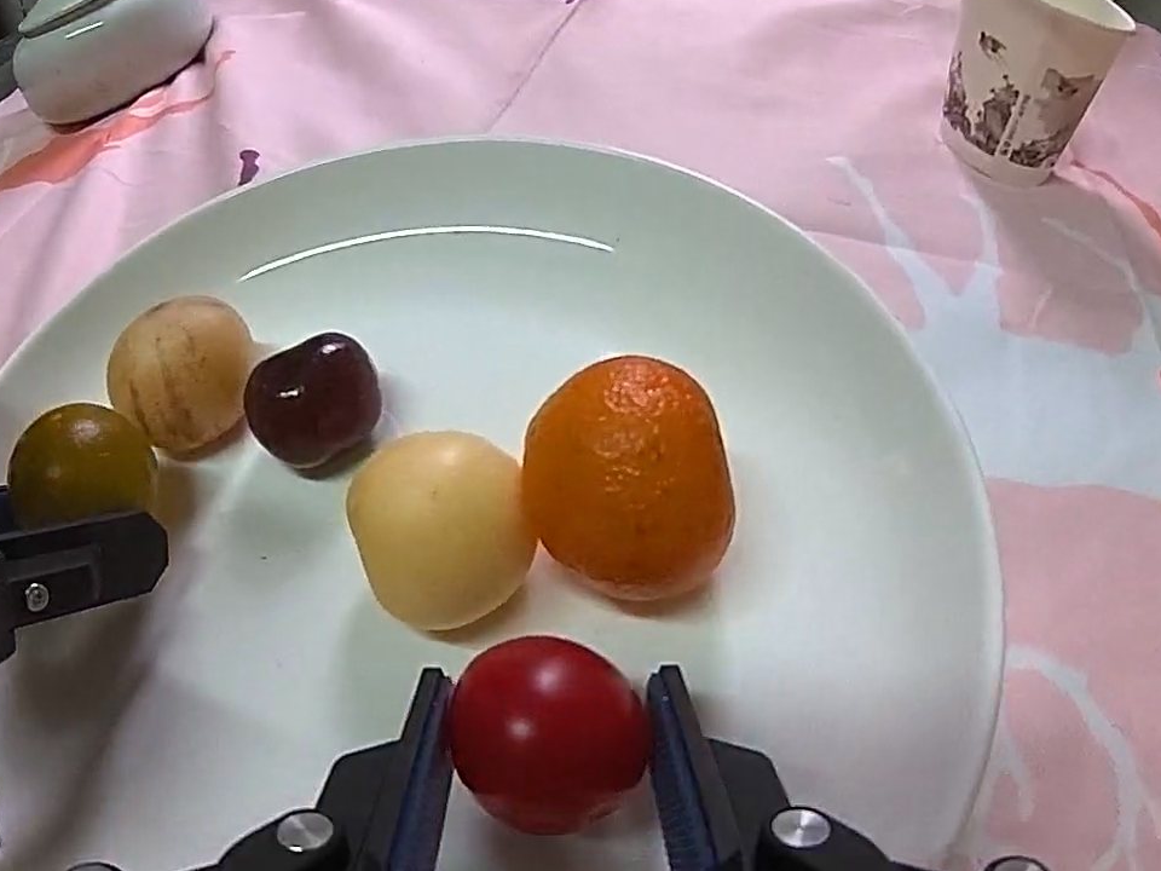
What would you say the width of the small red tomato at (548, 725) is? Reply in plain English.
=> Close to 31 mm.
In this picture, how far from the camera is the paper cup? Reply in plain English.
=> Around 180 mm.
If I'm looking through this camera, how far away is the dark purple round fruit at (312, 403)? Reply in plain English.
=> Its depth is about 164 mm.
